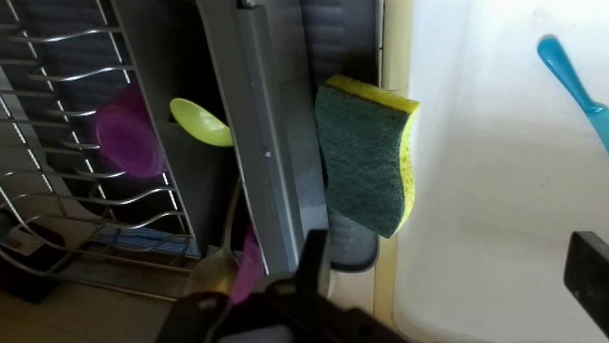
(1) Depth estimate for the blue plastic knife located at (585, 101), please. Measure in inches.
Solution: Approximately 19.3 inches.
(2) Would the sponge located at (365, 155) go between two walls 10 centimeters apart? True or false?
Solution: true
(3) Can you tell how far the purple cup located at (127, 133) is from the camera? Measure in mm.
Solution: Estimated at 286 millimeters.
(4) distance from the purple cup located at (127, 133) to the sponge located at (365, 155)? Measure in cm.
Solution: Close to 15.8 centimeters.
